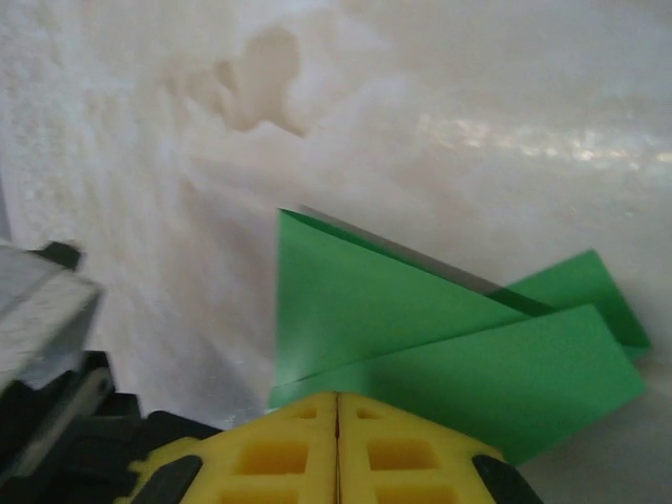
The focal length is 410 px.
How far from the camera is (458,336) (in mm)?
78

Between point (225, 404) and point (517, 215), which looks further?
point (225, 404)

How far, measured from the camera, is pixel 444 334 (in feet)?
0.27

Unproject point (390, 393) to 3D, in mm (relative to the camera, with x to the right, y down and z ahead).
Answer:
(12, 30, 92)

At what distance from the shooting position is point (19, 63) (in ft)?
1.01

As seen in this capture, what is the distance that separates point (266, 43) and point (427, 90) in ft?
0.17

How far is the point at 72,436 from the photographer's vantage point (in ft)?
0.39

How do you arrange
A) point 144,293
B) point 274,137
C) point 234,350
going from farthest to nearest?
point 144,293, point 234,350, point 274,137

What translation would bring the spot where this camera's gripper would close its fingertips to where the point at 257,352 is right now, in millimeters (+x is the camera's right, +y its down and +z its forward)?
(-28, -2, 49)

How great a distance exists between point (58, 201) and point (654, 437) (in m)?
0.36

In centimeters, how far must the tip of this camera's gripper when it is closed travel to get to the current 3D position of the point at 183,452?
6.0

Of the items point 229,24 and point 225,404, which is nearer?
point 229,24

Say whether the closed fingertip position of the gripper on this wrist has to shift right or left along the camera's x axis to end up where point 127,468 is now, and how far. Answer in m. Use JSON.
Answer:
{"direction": "left", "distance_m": 0.059}

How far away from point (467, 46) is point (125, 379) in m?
0.28

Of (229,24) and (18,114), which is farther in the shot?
(18,114)

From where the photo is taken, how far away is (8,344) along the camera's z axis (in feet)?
0.23

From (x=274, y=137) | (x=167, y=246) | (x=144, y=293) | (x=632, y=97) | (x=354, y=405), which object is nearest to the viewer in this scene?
(x=632, y=97)

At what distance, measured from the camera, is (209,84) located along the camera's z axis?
5.19 inches

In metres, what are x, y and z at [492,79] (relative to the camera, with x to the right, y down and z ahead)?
(0.027, -0.030, 0.070)

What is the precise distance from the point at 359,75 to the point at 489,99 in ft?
0.10

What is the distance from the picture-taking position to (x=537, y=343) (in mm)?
67

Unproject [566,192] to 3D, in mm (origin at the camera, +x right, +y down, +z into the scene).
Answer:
(37, -10, 65)

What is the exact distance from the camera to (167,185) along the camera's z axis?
16.7 centimetres

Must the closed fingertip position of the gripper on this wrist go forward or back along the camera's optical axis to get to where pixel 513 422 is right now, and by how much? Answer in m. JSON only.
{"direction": "back", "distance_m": 0.021}

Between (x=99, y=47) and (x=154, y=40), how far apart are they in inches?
2.43

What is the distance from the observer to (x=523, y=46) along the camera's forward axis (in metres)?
0.07
